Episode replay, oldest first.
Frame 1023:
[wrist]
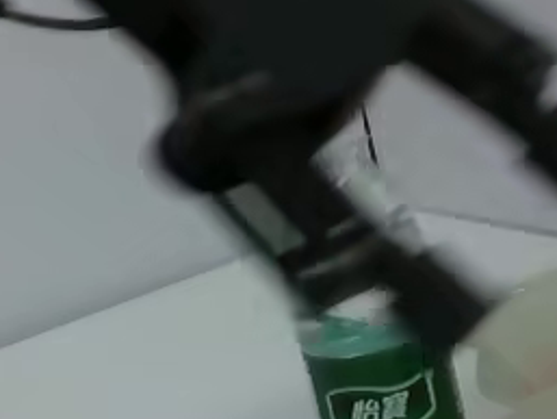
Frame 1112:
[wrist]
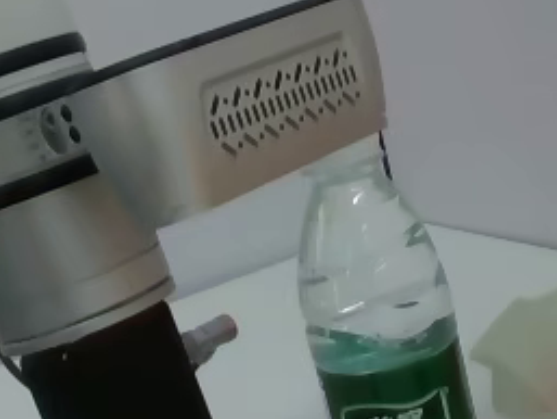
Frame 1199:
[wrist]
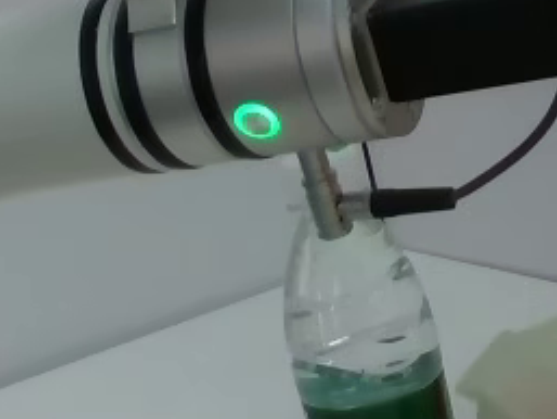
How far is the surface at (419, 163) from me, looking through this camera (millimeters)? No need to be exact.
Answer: That's 995 millimeters.
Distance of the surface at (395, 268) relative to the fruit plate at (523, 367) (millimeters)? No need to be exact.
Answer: My estimate is 125 millimeters.
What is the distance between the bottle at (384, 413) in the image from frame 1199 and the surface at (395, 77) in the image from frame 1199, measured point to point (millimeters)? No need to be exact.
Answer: ~156 millimeters
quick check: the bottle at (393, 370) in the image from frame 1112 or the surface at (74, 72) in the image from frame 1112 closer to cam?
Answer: The surface at (74, 72) in the image from frame 1112.
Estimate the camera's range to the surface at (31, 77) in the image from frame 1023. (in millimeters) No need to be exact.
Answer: Estimated at 937 millimeters.
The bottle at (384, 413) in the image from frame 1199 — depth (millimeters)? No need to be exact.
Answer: It's roughly 498 millimeters from the lens.
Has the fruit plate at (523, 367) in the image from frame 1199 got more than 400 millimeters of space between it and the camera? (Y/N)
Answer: Y.
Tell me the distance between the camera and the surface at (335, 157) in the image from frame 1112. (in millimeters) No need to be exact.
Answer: It's roughly 495 millimeters from the lens.
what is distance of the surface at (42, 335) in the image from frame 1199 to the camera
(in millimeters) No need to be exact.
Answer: Approximately 958 millimeters.
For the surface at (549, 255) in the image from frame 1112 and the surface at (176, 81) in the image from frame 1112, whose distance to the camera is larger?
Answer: The farther one is the surface at (549, 255) in the image from frame 1112.
